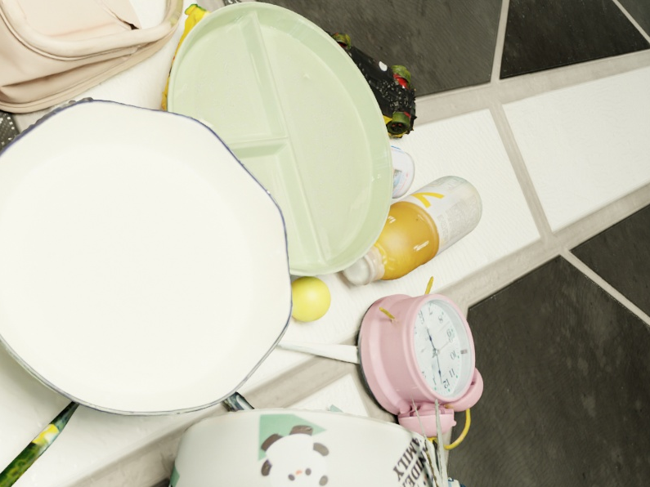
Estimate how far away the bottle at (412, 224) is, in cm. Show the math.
Edges: (343, 277), (476, 188)
True size ~ 15.8 cm
Size in the image = sqrt((476 - 343)**2 + (277 - 188)**2) = 160 px
Focal length ~ 750 px
Depth = focal length * true size / size in the image = 750 * 15.8 / 160 = 74.1 cm
